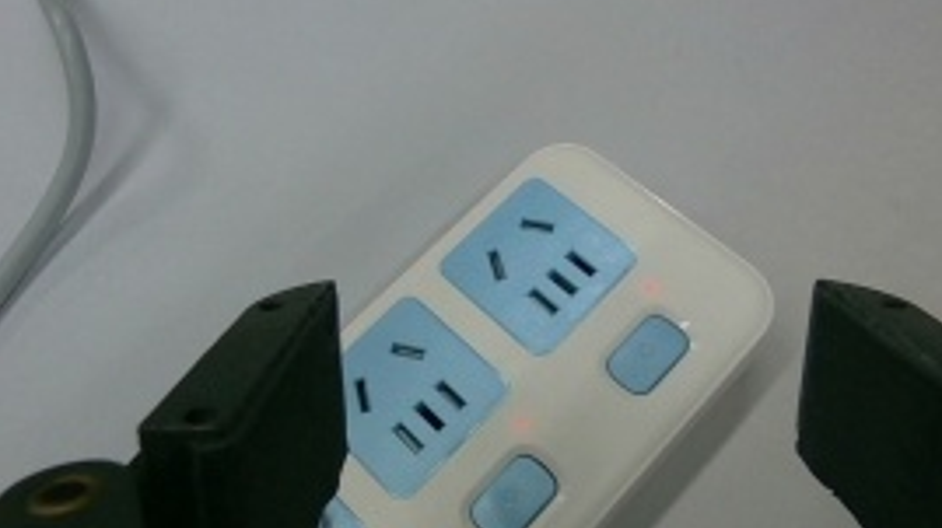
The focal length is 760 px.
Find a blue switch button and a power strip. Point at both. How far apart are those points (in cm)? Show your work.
Blue switch button: at (653, 351), depth ≈ 16.7 cm
Power strip: at (555, 340), depth ≈ 16.9 cm
Gap in the image plane ≈ 2.1 cm
Depth gap = 16.9 - 16.7 = 0.2 cm
Distance = √(gap in the image plane² + depth gap²) = √(2.1² + 0.2²) = 2.1 cm
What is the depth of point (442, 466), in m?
0.160
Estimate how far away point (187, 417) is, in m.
0.072
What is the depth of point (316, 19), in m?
0.261
